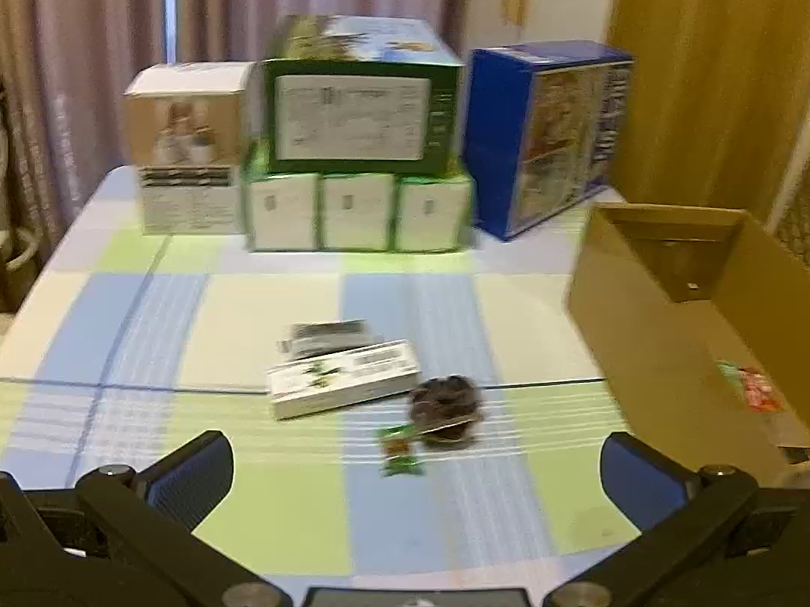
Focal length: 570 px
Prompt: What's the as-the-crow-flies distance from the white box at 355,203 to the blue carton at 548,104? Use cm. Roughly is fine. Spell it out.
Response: twenty-six centimetres

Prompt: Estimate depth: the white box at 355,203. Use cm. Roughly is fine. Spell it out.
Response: sixty-two centimetres

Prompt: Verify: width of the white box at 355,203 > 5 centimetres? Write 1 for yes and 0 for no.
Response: 1

